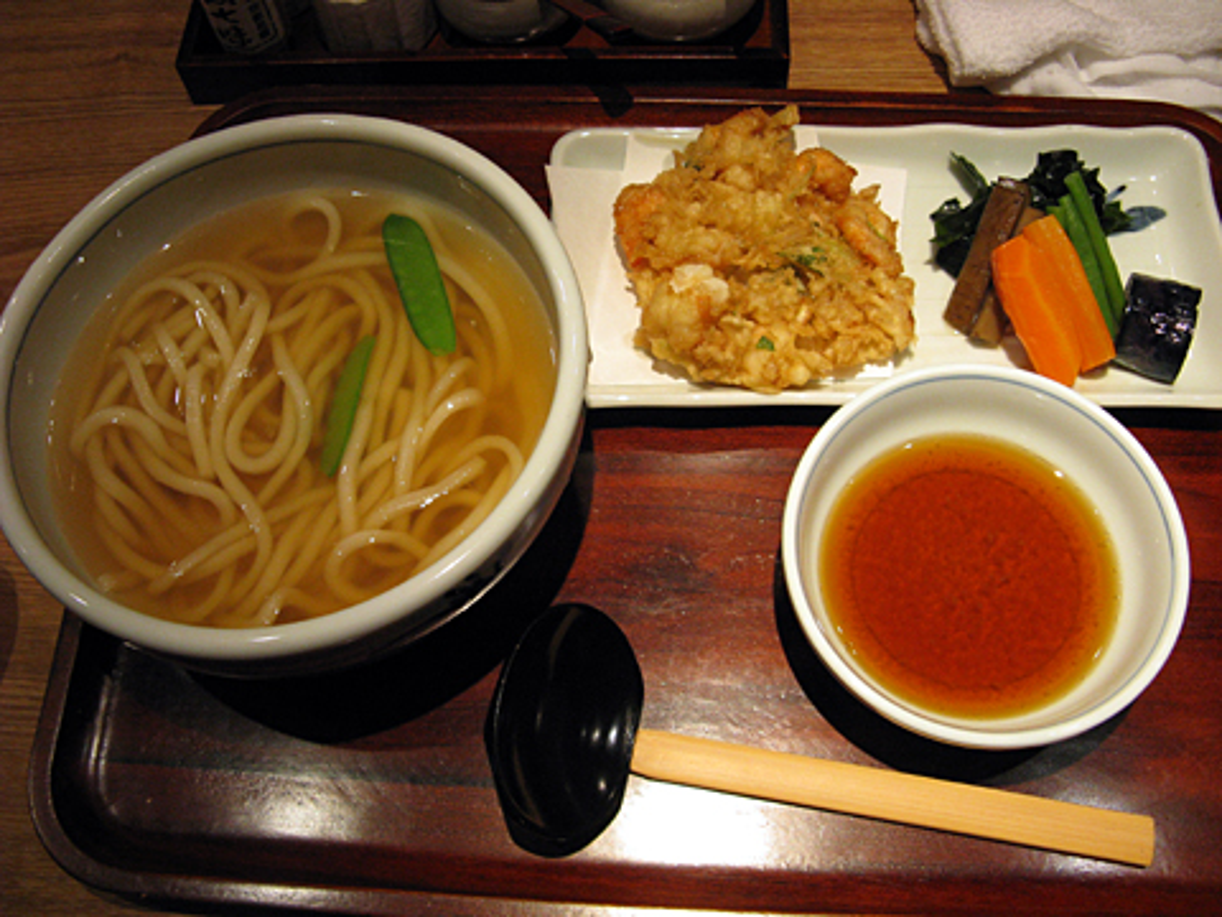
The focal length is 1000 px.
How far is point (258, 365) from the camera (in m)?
0.30
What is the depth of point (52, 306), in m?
0.27
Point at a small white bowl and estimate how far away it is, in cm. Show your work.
Position in the image: (1062, 449)
Edges: (823, 429), (1174, 638)
Apparent size = sqrt((1174 - 823)^2 + (638 - 429)^2) = 409 px
Actual size ≈ 12.1 cm
Depth = focal length * actual size / apparent size = 1000 * 12.1 / 409 = 29.6 cm
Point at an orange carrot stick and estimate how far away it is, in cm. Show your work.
Position in the image: (1075, 291)
Edges: (1045, 217), (1103, 365)
Apparent size = sqrt((1103 - 1045)^2 + (365 - 217)^2) = 159 px
Actual size ≈ 5.4 cm
Depth = focal length * actual size / apparent size = 1000 * 5.4 / 159 = 34.0 cm
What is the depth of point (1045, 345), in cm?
33.9
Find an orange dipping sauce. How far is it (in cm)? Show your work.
Position in the image: (968, 576)
Edges: (836, 505), (1101, 648)
Apparent size = sqrt((1101 - 836)^2 + (648 - 505)^2) = 301 px
Actual size ≈ 8.9 cm
Depth = focal length * actual size / apparent size = 1000 * 8.9 / 301 = 29.6 cm
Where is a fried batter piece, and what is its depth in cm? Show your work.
Position in the image: (762, 261)
Edges: (627, 187), (910, 342)
Apparent size = sqrt((910 - 627)^2 + (342 - 187)^2) = 323 px
Actual size ≈ 11.4 cm
Depth = focal length * actual size / apparent size = 1000 * 11.4 / 323 = 35.3 cm
